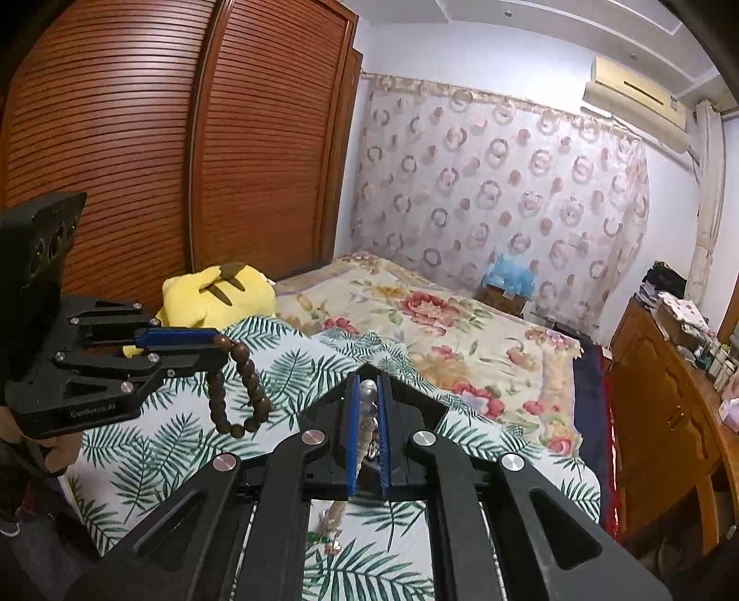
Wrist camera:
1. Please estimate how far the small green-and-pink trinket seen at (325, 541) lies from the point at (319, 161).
139.4 cm.
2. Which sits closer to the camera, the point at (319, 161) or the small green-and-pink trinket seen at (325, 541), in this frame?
The small green-and-pink trinket seen at (325, 541).
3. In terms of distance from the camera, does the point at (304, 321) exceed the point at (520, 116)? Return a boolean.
False
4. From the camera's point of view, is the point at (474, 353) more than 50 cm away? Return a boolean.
True
